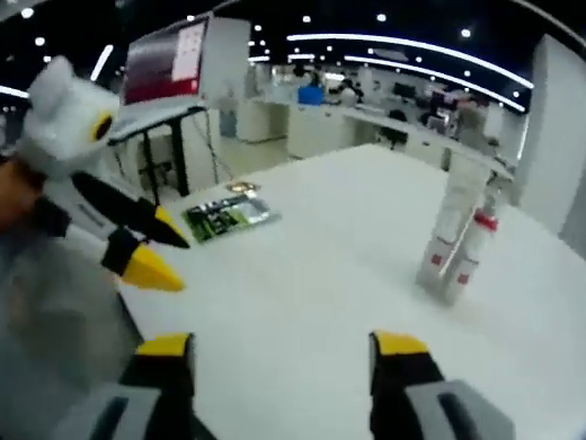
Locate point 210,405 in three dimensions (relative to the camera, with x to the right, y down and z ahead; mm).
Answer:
(-71, 162, 150)

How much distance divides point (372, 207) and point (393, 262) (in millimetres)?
183

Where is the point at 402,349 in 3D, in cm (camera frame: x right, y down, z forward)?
(4.7, 5.3, 8.1)

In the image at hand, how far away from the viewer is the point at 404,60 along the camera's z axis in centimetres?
420.6

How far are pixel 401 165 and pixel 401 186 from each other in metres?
0.276

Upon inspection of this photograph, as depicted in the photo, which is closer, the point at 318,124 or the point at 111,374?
the point at 111,374

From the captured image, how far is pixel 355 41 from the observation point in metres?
4.407

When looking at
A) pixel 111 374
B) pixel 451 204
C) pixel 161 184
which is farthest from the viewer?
pixel 161 184

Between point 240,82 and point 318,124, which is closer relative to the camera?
point 318,124

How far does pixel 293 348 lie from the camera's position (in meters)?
0.216

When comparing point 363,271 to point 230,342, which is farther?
point 363,271

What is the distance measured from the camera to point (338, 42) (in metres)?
4.549

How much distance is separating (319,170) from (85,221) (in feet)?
2.019

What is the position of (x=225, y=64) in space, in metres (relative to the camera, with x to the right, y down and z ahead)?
(-1.261, -3.048, 3.754)

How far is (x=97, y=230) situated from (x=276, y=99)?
3.419 metres

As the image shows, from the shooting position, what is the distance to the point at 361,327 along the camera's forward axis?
241mm

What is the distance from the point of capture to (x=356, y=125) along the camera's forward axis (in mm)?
2785

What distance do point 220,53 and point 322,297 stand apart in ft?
15.968

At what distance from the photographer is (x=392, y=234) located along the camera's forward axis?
0.417 m

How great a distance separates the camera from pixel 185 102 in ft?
1.484

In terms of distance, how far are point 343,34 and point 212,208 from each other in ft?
18.211

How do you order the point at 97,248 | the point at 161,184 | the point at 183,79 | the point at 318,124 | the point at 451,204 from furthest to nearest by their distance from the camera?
the point at 318,124 > the point at 161,184 > the point at 183,79 > the point at 451,204 > the point at 97,248

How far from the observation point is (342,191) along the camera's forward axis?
55.9 centimetres
